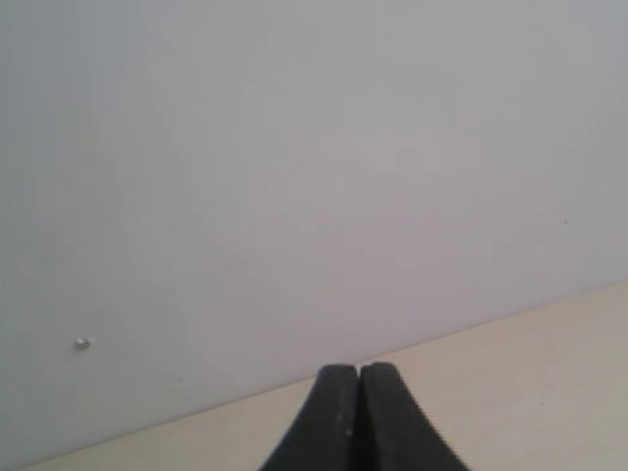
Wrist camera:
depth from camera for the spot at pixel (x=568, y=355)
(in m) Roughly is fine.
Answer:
approx. 0.58 meters
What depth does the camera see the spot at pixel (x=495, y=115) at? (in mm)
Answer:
approx. 611 millimeters
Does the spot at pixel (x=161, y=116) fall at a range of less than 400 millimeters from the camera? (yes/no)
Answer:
no
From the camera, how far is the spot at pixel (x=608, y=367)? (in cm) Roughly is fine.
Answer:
approx. 54 centimeters
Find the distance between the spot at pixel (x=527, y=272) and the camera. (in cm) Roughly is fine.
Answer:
approx. 67 centimeters
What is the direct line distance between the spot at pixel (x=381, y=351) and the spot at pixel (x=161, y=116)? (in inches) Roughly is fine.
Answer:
approx. 13 inches
